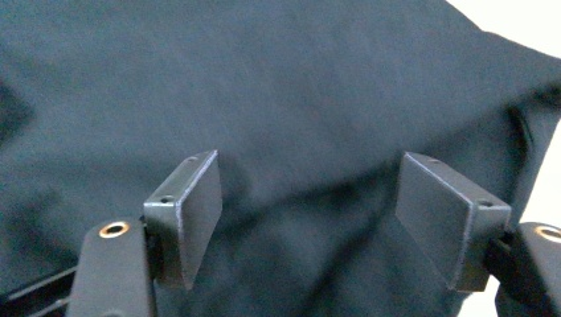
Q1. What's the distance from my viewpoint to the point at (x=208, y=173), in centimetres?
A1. 9.1 cm

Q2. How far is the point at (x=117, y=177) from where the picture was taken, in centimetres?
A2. 11.5 cm

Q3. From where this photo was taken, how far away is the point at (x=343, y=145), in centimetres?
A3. 12.4 cm

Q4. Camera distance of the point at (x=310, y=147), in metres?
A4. 0.125 m

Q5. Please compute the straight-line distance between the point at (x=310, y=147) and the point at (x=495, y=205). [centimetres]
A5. 7.0 cm

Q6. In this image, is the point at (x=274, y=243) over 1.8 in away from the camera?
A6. yes

